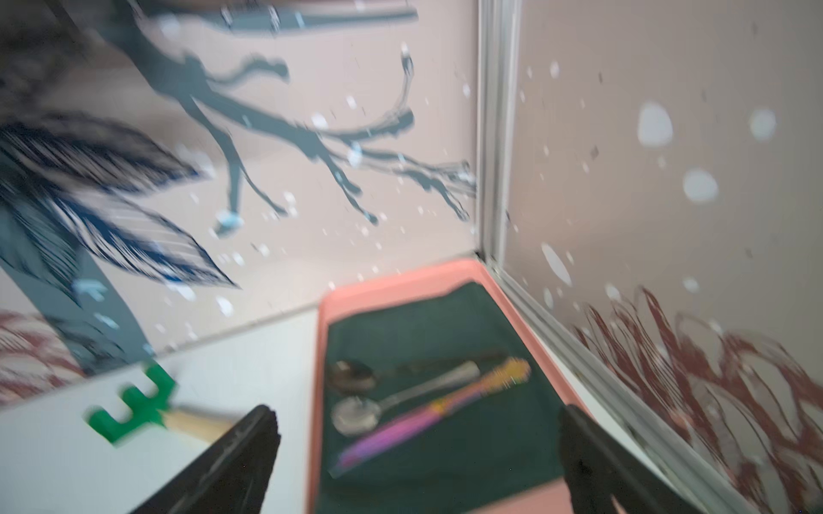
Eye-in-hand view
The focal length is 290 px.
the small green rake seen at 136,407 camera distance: 12 in.
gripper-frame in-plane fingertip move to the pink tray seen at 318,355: Left: 5 in; down: 7 in.
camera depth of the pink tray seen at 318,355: 14 in.
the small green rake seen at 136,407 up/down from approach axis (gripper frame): Down: 8 in.
